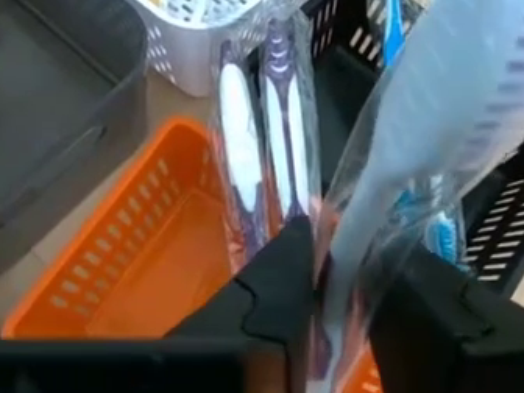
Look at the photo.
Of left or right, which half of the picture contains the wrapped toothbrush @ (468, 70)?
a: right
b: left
a: right

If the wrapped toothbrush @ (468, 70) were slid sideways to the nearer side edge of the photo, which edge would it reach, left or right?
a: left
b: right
b: right

